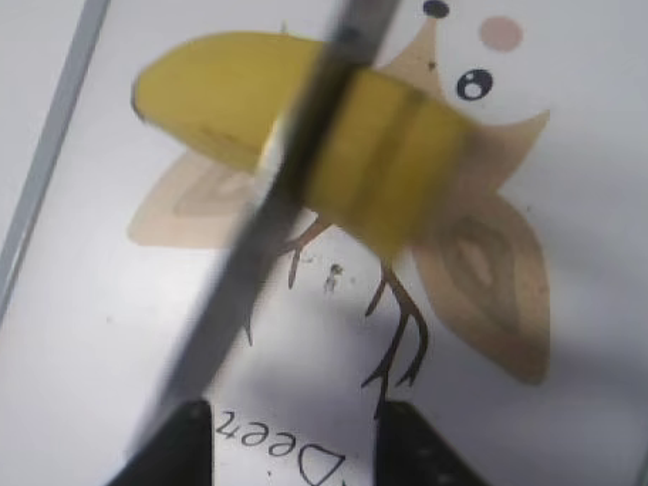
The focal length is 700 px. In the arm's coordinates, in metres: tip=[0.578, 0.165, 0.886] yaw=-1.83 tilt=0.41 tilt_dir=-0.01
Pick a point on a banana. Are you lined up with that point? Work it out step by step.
Banana: pixel (391, 164)
Spot straight below the gripper: (320, 377)
Gap right in the image ≈ 0.021 m
Gap up in the image ≈ 0.062 m
Image right, in the arm's axes = (cos(yaw), sin(yaw)) = (cos(-1.83), sin(-1.83)) = (-0.256, -0.967)
Image up, in the arm's axes = (-sin(yaw), cos(yaw)) = (0.967, -0.256)
Move = gap right · image right + gap up · image up = 0.021 · (-0.256, -0.967) + 0.062 · (0.967, -0.256) = (0.055, -0.036) m
Target = tip + move = (0.578, 0.165) + (0.055, -0.036) = (0.633, 0.129) m
Length of the move = √(0.055² + (-0.036)²) = 0.066 m
Lined up (within 0.02 m)? 0.066 ≥ 0.02, so no
